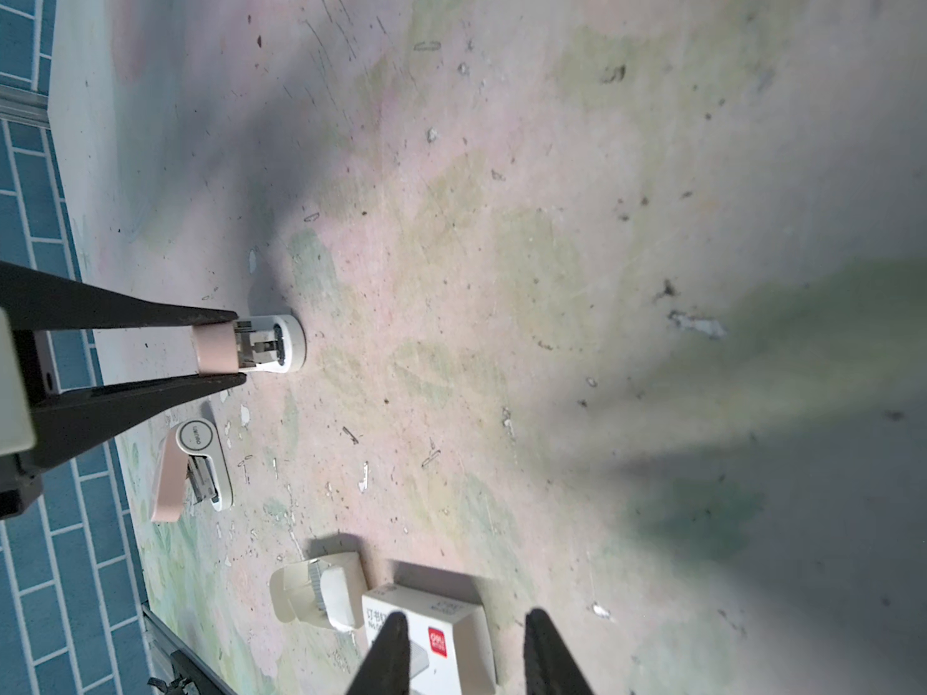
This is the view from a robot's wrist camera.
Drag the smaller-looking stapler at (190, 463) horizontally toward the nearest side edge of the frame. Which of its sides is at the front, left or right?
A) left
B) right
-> A
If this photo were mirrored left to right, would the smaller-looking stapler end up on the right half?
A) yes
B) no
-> A
